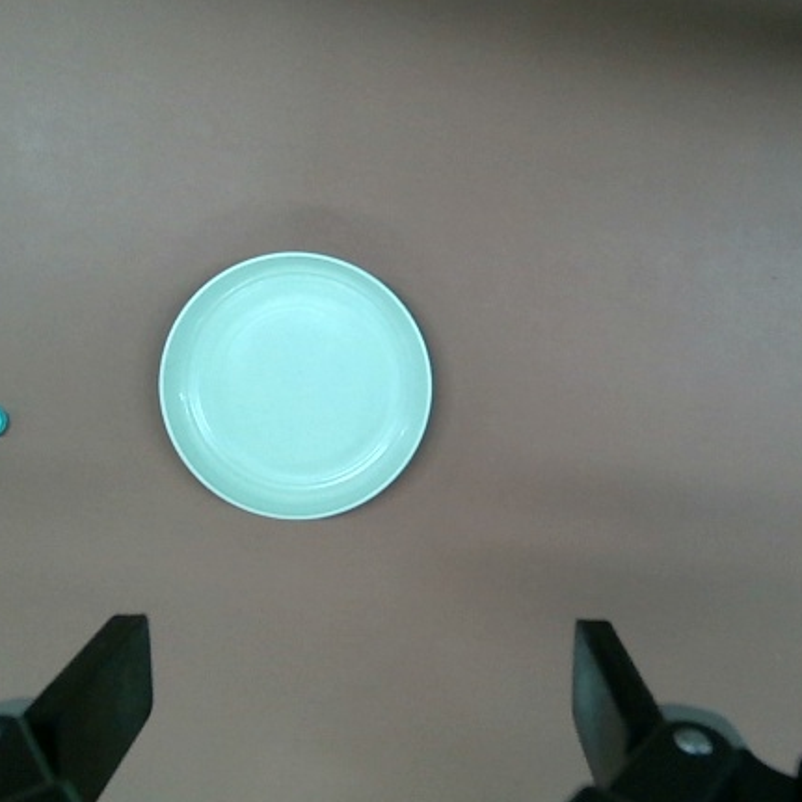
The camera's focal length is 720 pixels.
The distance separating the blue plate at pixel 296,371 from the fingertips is 40 centimeters.
